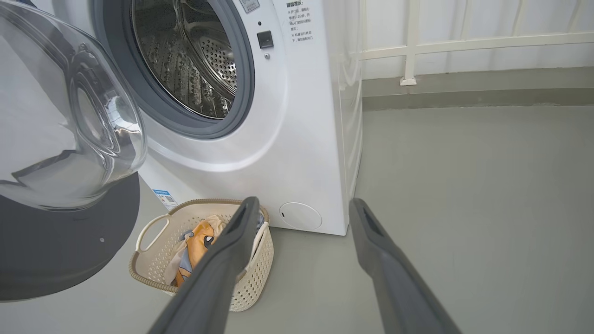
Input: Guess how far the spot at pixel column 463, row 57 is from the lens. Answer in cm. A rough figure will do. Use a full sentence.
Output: The depth of the spot at pixel column 463, row 57 is 106 cm.
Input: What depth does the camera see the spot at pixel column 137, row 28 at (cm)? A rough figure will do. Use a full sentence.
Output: Measured from the camera, the spot at pixel column 137, row 28 is 48 cm away.
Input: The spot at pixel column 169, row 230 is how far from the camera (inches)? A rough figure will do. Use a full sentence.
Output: In this image, the depth of the spot at pixel column 169, row 230 is roughly 22 in.
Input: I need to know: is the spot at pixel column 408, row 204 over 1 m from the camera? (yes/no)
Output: no
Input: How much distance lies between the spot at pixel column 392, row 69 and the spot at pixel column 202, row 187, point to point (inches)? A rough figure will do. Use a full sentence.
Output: The straight-line distance between the spot at pixel column 392, row 69 and the spot at pixel column 202, row 187 is 40 in.
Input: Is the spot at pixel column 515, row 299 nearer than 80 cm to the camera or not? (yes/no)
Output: yes
